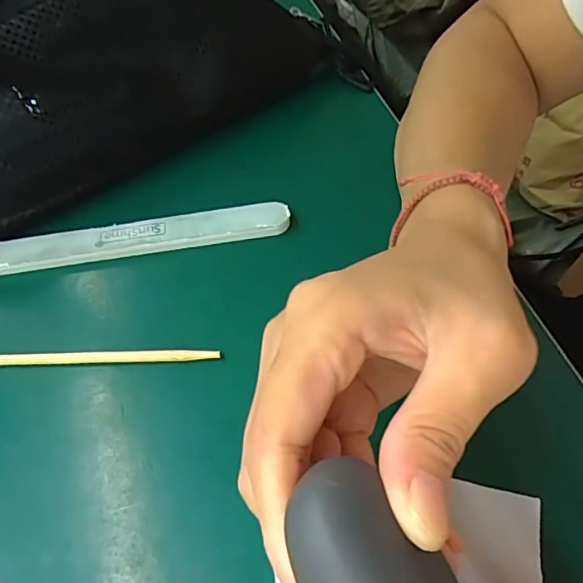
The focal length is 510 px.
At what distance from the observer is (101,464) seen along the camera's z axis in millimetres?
217

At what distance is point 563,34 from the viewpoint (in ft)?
0.938

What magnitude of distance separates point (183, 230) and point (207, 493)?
0.476 feet

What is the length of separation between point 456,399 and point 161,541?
0.136m

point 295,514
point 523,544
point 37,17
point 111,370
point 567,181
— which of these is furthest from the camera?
point 567,181

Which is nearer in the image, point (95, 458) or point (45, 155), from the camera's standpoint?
point (95, 458)

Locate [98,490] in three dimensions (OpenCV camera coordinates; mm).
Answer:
(-83, 86, 209)

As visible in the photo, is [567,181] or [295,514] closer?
[295,514]

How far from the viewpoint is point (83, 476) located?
213mm

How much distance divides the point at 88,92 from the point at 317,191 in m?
0.143

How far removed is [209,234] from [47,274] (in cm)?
9.6

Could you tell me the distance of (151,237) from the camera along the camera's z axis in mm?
284

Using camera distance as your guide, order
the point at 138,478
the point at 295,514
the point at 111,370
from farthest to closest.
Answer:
the point at 111,370 → the point at 138,478 → the point at 295,514

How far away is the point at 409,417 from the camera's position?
13.4 cm

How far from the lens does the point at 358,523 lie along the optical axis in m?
0.112

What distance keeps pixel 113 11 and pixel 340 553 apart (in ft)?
0.995

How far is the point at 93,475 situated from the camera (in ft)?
0.701

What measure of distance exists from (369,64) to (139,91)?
1022 millimetres

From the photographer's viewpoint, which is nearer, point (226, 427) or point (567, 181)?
point (226, 427)

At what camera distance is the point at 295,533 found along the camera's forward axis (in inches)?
4.42

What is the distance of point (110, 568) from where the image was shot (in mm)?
190

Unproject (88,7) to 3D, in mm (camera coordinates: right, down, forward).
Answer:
(-111, -153, 286)

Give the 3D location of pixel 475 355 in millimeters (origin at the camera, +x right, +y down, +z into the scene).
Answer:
(48, 17, 135)
